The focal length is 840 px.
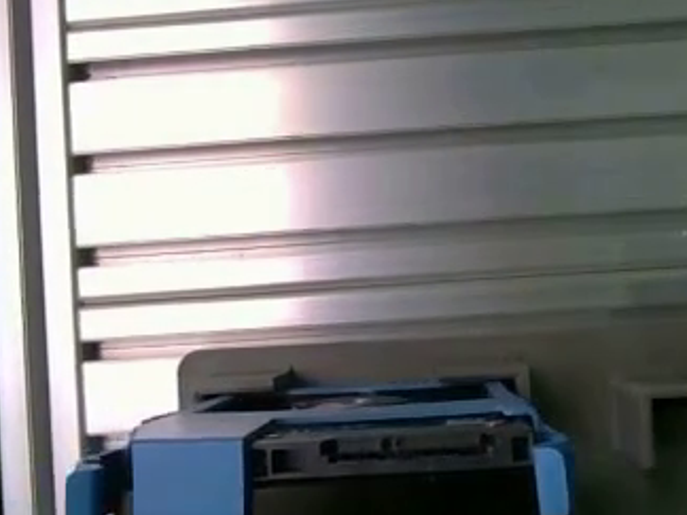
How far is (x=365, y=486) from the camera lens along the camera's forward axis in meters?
0.193

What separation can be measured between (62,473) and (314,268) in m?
0.136

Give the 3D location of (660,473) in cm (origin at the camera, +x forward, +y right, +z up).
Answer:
(32.9, 12.8, -8.8)

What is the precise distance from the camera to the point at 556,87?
1.132 feet

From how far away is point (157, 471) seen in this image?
194mm

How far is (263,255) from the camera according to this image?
13.97 inches

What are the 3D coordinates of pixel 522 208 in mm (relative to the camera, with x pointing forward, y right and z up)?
(344, 75, 20)

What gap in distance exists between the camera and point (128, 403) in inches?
14.06

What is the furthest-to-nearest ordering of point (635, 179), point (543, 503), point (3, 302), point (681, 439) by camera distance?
point (3, 302)
point (635, 179)
point (681, 439)
point (543, 503)

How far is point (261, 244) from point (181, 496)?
0.172 metres

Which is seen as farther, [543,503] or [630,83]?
[630,83]

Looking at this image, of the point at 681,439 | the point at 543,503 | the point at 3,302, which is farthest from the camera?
the point at 3,302

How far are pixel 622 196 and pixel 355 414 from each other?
0.170m

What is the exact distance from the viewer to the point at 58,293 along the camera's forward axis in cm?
36.2

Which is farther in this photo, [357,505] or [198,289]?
[198,289]

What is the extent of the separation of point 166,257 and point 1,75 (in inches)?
4.18

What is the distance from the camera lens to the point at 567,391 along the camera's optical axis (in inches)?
13.17

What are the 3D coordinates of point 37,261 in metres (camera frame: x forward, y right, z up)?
(0.367, -0.130, -0.002)

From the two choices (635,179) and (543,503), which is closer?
(543,503)

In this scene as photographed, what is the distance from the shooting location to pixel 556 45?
13.62 inches

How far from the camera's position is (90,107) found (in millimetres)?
365

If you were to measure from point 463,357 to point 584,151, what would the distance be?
0.099 meters
